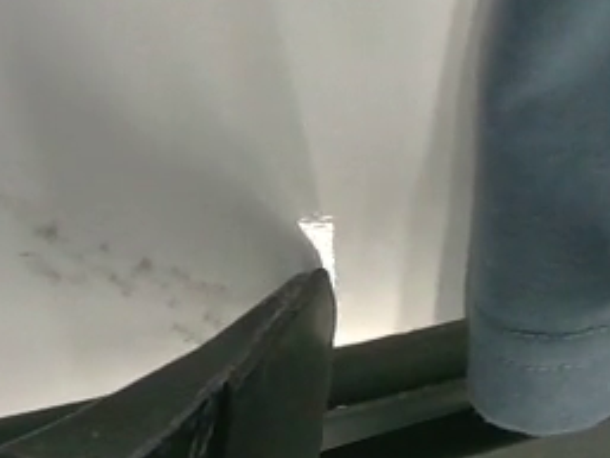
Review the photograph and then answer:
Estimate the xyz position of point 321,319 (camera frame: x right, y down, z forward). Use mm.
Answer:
(3, 14, 144)

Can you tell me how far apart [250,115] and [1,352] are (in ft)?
0.16

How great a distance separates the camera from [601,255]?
152mm

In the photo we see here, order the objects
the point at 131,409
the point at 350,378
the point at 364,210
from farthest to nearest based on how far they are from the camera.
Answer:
1. the point at 350,378
2. the point at 364,210
3. the point at 131,409

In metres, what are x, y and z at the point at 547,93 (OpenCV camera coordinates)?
(0.036, -0.020, 0.135)

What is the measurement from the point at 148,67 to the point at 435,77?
0.04 meters

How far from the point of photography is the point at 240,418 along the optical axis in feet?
0.33

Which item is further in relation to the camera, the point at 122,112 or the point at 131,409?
the point at 122,112

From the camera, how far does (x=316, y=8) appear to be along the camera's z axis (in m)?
0.12

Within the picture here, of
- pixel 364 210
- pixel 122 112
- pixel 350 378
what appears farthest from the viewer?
pixel 350 378

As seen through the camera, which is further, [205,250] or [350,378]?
[350,378]

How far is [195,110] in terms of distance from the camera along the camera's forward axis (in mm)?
130

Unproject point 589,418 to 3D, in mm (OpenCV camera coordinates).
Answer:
(54, 36, 172)

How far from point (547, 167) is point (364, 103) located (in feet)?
0.10

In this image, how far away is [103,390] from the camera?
0.15 meters

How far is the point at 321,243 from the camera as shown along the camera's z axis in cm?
14.9

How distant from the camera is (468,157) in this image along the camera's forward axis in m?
0.15

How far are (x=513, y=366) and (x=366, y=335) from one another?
0.087 feet

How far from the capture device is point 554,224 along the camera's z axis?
0.15 meters

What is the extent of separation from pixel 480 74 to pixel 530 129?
11mm

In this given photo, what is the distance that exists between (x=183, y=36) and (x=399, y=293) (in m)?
0.06

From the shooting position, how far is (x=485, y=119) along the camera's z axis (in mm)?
139
